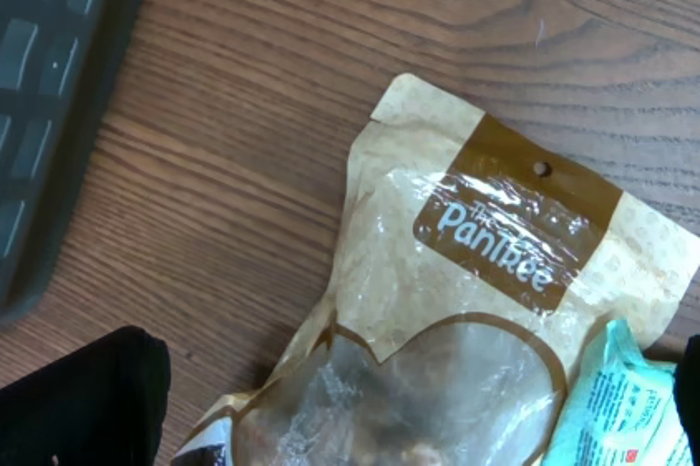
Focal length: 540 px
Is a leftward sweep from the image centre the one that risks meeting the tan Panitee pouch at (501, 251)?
No.
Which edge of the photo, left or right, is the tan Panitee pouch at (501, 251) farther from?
Left.
